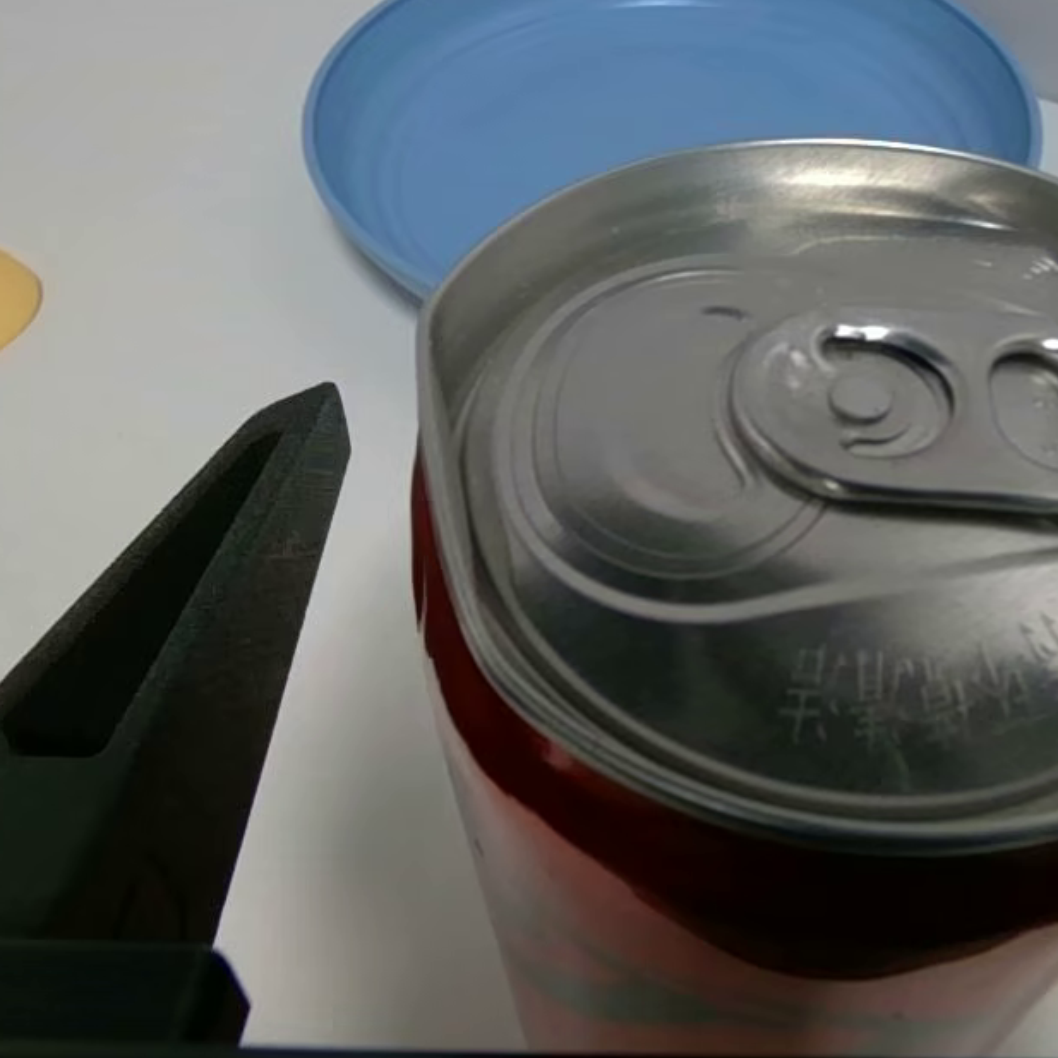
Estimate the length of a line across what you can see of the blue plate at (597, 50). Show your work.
Actual span ≈ 20.1 cm
Opposite edges: (308, 154), (967, 13)
Apparent span = √((967 - 308)² + (154 - 13)²) = 674 px
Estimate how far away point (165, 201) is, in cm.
33.3
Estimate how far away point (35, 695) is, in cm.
7.8
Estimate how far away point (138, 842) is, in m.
0.072
